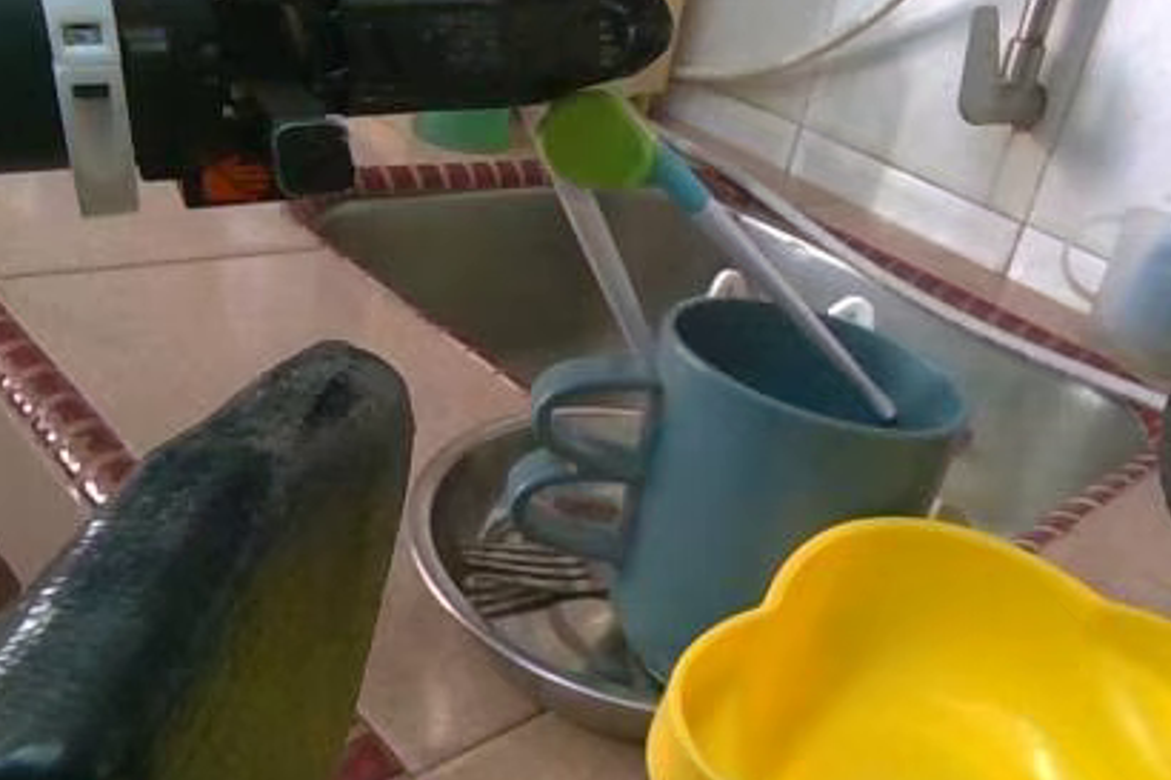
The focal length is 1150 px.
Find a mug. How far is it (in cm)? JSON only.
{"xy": [761, 450], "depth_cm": 27.6}
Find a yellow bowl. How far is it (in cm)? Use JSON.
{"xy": [983, 775], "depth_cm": 27.4}
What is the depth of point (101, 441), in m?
0.364
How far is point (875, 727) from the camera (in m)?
0.277
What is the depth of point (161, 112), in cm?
20.0
